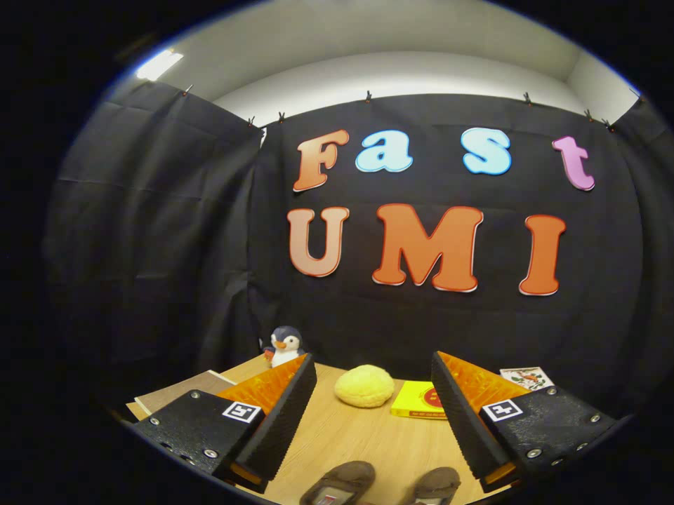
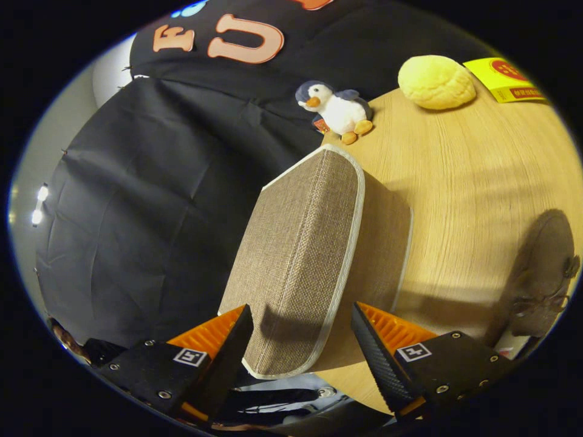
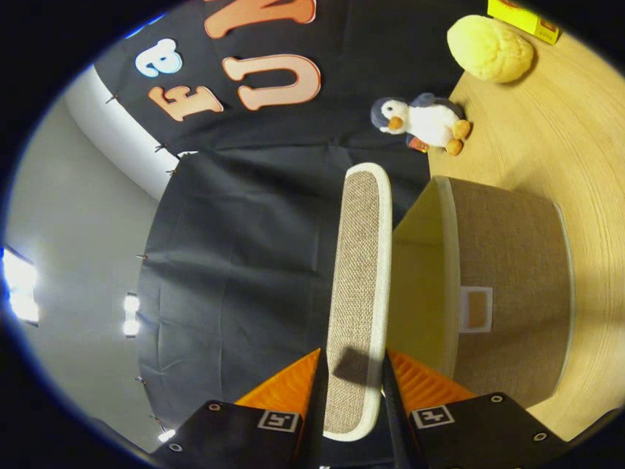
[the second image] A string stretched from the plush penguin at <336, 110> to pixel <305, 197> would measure 401 millimetres.
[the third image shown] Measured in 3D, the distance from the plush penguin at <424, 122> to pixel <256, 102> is 657 millimetres.
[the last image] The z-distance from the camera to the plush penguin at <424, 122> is 415 millimetres.
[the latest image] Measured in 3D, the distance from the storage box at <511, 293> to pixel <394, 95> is 769 millimetres.
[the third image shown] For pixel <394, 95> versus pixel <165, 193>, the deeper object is pixel <165, 193>.
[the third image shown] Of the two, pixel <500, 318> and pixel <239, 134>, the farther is pixel <239, 134>.
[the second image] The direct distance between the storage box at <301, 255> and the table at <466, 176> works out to 261 millimetres.
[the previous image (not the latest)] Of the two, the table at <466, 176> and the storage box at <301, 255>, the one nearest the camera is the storage box.
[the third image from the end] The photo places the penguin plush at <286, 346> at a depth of 674 millimetres.
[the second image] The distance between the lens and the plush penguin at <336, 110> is 429 millimetres.
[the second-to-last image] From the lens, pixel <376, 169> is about 377 millimetres away.
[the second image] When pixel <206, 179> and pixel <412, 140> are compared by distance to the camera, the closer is pixel <412, 140>.
